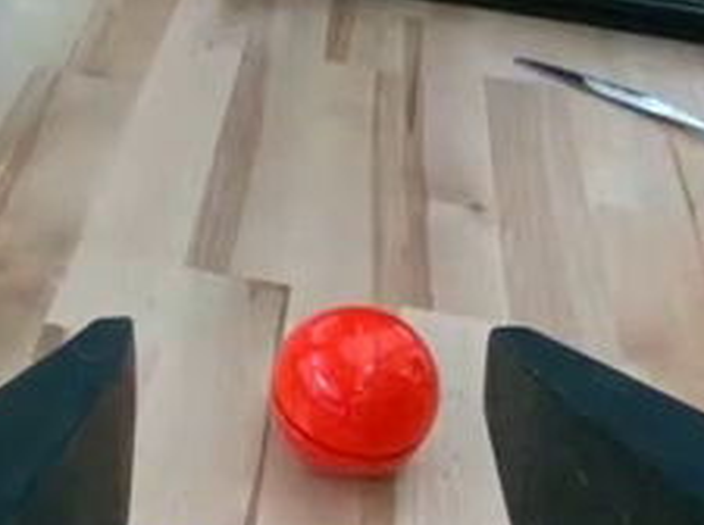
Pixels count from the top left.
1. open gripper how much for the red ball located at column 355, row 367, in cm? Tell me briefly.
The red ball located at column 355, row 367: about 5.2cm.
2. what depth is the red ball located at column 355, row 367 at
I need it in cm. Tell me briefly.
Roughly 31.7cm.
